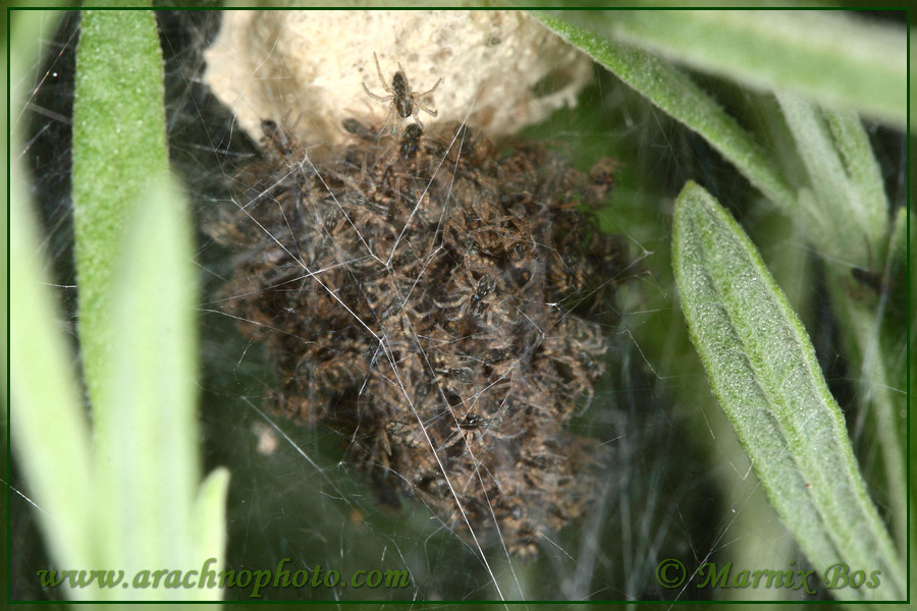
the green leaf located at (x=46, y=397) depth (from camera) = 0.019 meters
